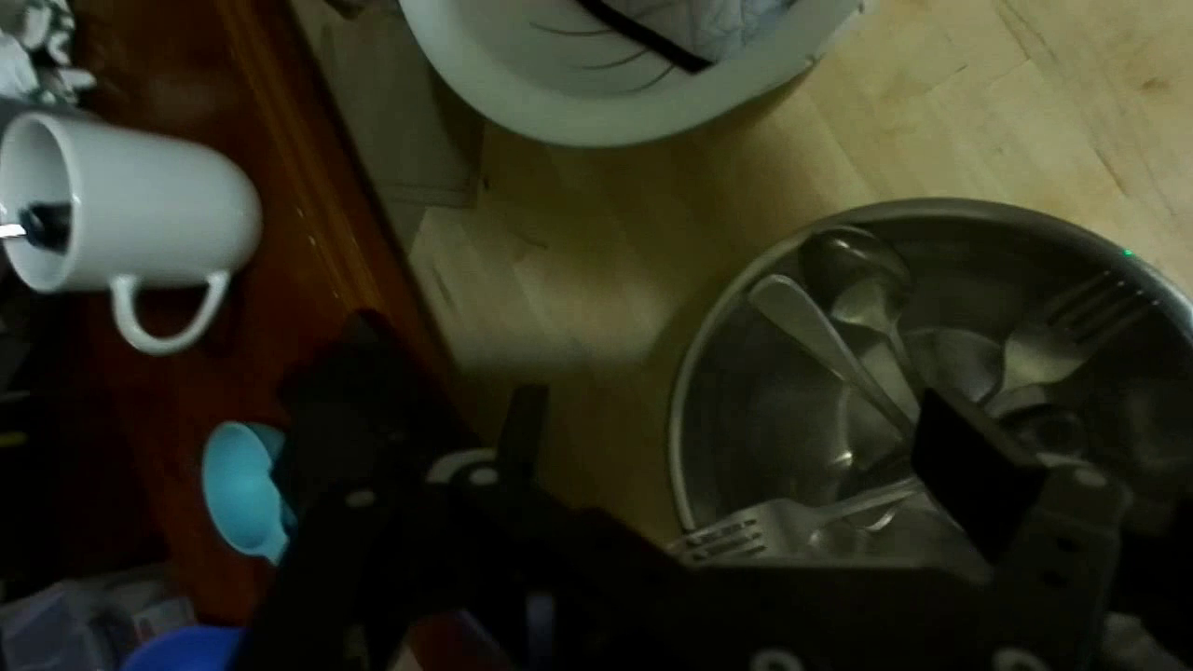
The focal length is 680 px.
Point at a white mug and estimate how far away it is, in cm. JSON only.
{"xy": [157, 201], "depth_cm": 33.9}
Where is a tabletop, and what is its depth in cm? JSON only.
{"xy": [1045, 120], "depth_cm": 33.2}
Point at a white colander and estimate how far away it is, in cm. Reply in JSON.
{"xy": [577, 117], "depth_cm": 28.8}
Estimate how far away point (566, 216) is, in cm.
47.6
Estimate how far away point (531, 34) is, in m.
0.373
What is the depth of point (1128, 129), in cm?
31.6
